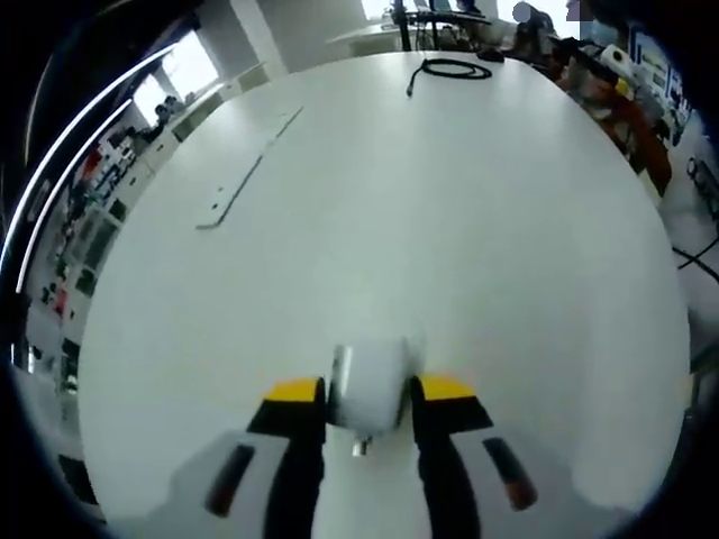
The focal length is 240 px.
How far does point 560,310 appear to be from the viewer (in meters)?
0.12

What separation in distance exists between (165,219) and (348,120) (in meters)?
0.37

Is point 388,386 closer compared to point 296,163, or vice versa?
point 388,386

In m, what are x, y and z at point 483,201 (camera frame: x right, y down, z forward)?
(0.100, -0.056, 0.176)

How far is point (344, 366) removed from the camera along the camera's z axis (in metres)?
0.10

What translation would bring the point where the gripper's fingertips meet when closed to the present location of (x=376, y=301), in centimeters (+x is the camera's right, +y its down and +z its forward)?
(1.1, -2.8, 3.4)

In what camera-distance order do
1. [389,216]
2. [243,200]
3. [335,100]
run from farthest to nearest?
[335,100] → [243,200] → [389,216]

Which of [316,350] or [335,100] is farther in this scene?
[335,100]

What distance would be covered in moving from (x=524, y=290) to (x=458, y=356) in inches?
2.56

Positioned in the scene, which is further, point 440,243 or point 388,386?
point 440,243

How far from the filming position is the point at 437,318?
5.62 inches

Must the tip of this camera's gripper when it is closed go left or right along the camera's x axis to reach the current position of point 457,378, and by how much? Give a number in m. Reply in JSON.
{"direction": "right", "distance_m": 0.058}

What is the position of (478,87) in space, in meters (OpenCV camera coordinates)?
(0.202, -0.323, 0.291)

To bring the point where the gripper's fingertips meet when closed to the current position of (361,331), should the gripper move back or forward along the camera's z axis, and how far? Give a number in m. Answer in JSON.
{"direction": "forward", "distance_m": 0.026}

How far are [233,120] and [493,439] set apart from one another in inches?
29.24

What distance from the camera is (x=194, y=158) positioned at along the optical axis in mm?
423

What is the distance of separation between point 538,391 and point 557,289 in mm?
73

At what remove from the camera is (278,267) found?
0.627 feet

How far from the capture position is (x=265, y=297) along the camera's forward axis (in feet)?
0.59

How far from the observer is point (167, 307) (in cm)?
20.9

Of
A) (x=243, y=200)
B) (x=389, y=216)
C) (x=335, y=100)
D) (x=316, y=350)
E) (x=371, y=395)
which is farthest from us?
(x=335, y=100)

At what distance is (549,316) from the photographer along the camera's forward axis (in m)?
0.12

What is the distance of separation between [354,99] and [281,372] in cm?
40.8

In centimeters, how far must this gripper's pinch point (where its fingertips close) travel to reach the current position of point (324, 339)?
3.8

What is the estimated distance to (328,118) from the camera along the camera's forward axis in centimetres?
30.9

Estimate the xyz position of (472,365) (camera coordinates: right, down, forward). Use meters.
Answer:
(0.065, 0.058, 0.124)

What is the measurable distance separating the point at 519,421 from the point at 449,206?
0.551 feet
